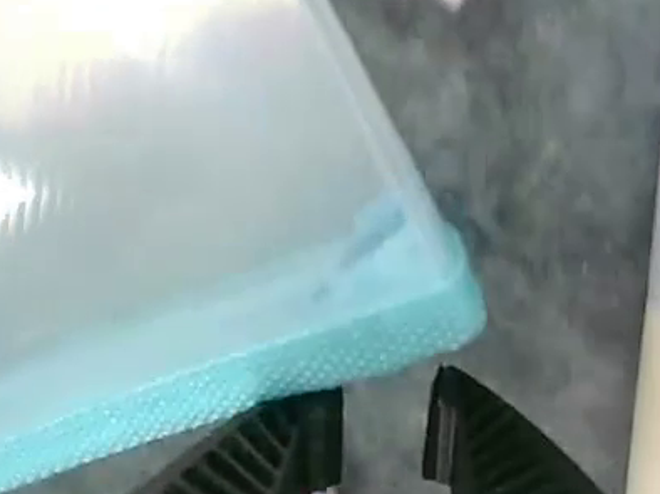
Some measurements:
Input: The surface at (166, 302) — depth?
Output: 0.130 meters.
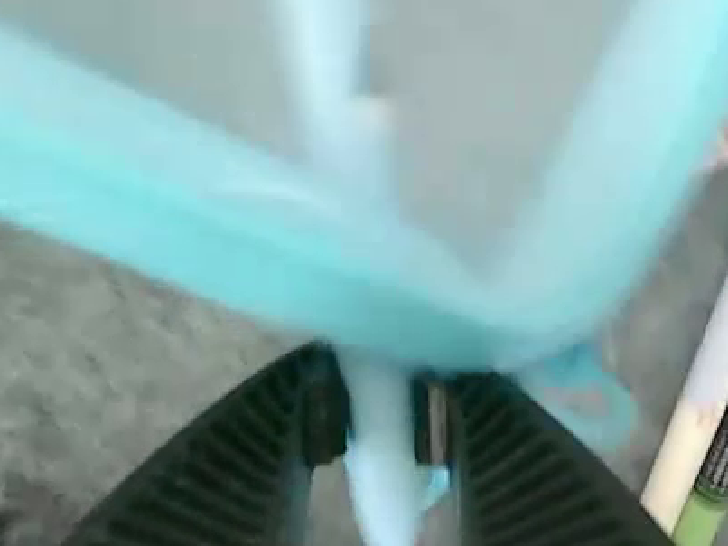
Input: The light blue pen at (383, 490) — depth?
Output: 0.137 meters.
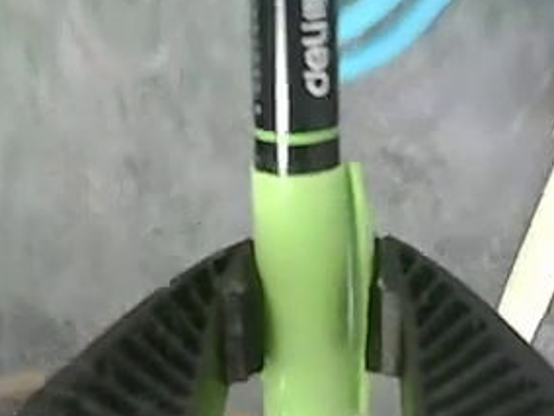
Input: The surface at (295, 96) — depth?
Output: 0.115 meters.
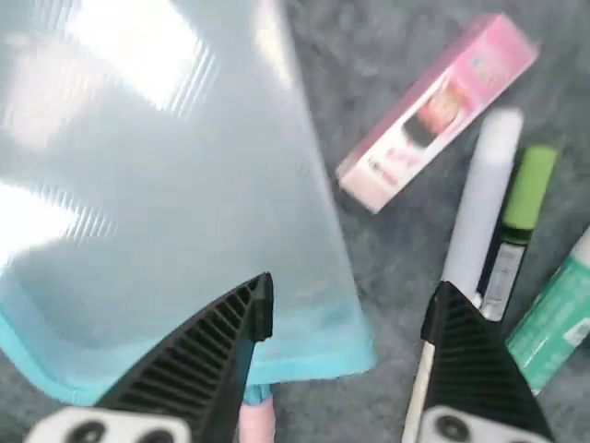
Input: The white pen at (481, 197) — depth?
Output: 0.137 meters.
